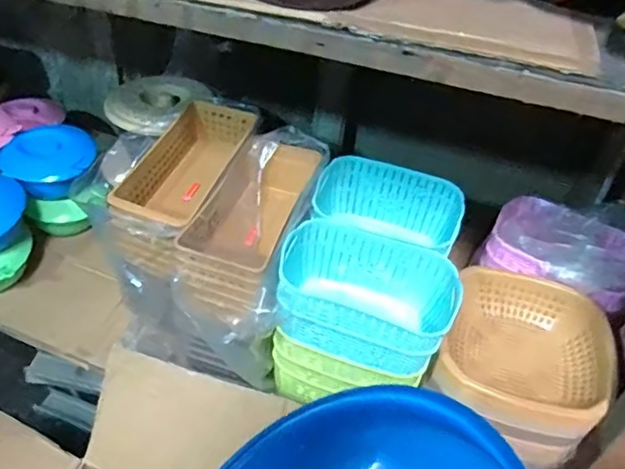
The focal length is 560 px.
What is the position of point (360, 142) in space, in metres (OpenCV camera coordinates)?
(0.112, -0.219, 1.349)

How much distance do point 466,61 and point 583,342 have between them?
511mm

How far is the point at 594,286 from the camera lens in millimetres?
879

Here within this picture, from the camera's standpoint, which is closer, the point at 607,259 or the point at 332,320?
the point at 332,320

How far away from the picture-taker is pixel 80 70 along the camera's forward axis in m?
1.54

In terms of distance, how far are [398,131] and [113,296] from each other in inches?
28.78

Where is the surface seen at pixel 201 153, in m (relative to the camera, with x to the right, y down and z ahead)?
(-0.202, -0.148, 1.007)

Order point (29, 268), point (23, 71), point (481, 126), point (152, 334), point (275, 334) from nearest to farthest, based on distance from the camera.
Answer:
point (275, 334) < point (152, 334) < point (29, 268) < point (481, 126) < point (23, 71)

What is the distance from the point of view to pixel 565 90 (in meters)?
0.59

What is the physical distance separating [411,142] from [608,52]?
682mm

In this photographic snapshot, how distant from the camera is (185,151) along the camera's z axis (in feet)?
3.25

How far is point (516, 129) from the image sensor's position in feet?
4.03

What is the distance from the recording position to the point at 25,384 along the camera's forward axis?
1.46m

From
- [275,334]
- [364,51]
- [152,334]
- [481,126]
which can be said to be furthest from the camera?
[481,126]

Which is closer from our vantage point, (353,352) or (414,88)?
(353,352)

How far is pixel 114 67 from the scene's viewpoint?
1.50 metres

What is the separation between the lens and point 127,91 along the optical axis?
3.585 feet

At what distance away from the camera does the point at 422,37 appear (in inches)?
24.42

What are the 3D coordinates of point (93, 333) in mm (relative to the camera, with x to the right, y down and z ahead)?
(-412, 187, 1028)

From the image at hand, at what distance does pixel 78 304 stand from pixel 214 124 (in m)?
0.44

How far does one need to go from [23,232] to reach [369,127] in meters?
0.78

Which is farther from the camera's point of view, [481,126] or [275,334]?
[481,126]

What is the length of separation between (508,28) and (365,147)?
2.289 feet
